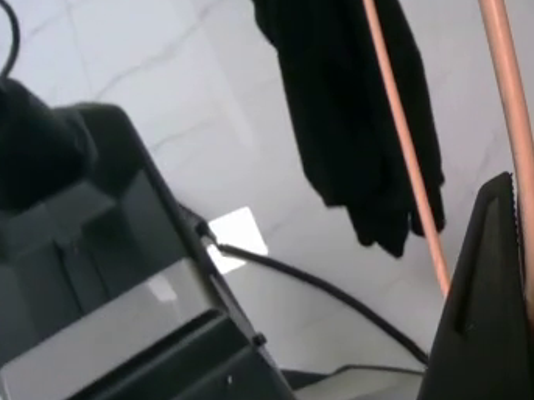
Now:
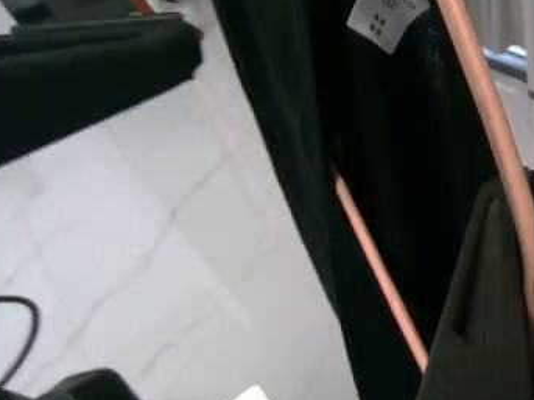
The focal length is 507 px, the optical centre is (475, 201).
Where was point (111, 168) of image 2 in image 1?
out of view
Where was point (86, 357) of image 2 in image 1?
hidden
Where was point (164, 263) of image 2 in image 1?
[186, 59]
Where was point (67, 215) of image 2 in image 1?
out of view
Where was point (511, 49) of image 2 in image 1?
out of view
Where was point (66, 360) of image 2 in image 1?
hidden
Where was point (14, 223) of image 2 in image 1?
out of view
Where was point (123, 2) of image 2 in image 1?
out of view
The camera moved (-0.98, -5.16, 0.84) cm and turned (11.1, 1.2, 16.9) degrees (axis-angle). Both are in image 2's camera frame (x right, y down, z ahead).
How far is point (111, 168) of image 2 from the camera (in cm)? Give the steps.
In image 1: out of view, so can't triangulate
Depth ~ 204.8 cm
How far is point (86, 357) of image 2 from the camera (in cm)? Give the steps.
In image 1: hidden, so can't triangulate
Depth ~ 141.3 cm
